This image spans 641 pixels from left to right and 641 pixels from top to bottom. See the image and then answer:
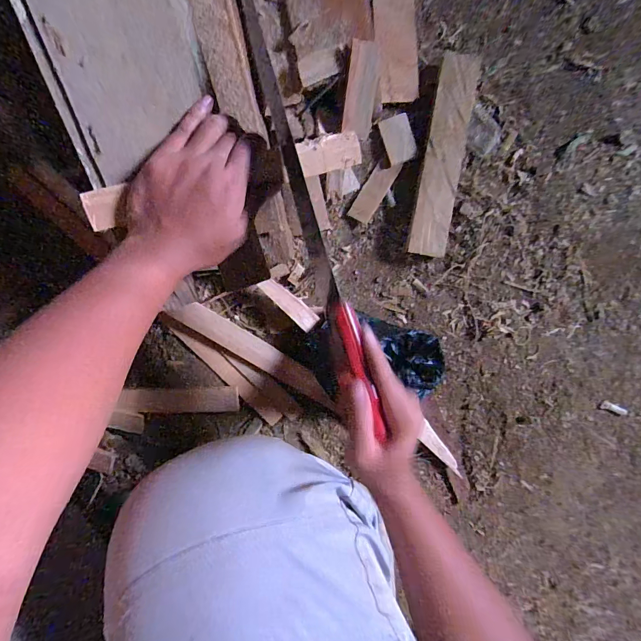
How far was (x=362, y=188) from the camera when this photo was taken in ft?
1.63

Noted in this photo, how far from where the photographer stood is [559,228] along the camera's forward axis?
0.49 metres

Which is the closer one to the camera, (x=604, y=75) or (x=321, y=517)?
(x=321, y=517)

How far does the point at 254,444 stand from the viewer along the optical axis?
11.03 inches

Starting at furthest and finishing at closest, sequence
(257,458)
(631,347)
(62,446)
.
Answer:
1. (631,347)
2. (257,458)
3. (62,446)

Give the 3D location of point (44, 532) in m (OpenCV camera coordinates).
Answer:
(-0.158, 0.121, 0.207)

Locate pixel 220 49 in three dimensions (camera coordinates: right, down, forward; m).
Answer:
(-0.107, -0.288, 0.386)

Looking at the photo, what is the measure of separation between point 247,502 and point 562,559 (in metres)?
0.60

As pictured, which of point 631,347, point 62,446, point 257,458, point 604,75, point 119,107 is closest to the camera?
point 62,446

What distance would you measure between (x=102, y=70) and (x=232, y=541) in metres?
0.39

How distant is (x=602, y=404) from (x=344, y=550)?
0.49m

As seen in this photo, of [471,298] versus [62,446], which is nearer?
[62,446]

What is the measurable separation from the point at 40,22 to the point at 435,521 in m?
0.58

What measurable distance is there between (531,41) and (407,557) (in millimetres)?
636

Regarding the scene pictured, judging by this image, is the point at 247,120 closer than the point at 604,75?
Yes

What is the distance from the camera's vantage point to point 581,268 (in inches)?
19.63

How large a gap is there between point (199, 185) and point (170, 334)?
0.28 m

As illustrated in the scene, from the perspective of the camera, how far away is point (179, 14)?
31.7 centimetres

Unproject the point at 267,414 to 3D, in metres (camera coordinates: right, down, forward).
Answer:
(-0.080, 0.143, 0.552)

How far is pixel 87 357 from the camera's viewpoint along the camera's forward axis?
0.781 feet

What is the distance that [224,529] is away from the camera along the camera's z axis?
21.0 centimetres

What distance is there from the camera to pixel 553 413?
0.53 meters

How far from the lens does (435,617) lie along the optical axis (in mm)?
353
